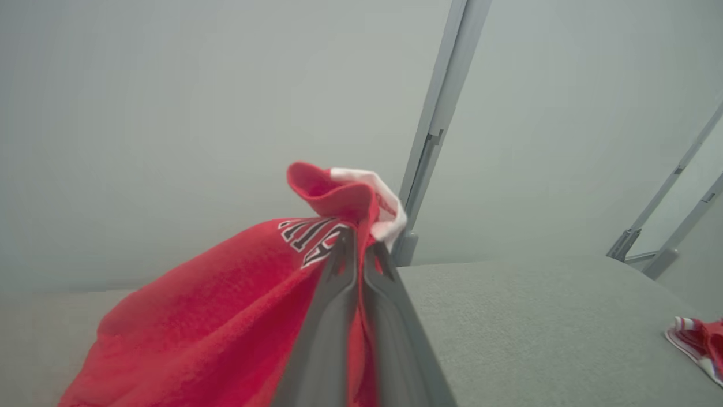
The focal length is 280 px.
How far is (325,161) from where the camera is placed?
0.546 m

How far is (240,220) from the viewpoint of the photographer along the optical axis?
0.553 meters

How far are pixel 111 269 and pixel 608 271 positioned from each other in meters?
0.895

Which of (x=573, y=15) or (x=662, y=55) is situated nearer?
(x=573, y=15)

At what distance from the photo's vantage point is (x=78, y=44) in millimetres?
342

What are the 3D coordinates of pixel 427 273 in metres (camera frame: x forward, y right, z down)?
(0.401, 0.092, 0.099)

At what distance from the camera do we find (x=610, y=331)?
13.65 inches

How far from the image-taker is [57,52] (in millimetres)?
338

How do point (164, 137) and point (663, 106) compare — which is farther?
point (663, 106)

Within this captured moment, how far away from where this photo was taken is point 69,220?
17.68 inches

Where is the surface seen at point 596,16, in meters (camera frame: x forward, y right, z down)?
(0.548, 0.482, -0.383)

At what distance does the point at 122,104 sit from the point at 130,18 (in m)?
0.117

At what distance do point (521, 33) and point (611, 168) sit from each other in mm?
547

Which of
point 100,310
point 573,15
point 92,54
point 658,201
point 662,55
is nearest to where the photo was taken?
point 100,310

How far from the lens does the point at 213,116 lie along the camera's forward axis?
0.444 m

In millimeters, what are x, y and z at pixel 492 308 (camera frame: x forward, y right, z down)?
(350, 160, 129)

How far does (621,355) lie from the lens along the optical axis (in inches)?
12.26

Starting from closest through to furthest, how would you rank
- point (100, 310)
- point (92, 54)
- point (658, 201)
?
point (100, 310), point (92, 54), point (658, 201)

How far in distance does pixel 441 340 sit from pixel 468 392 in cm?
5.3

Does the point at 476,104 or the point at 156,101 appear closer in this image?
the point at 156,101

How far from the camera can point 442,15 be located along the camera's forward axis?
475 mm

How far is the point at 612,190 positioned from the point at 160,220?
3.885ft

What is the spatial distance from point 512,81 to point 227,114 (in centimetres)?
55.4
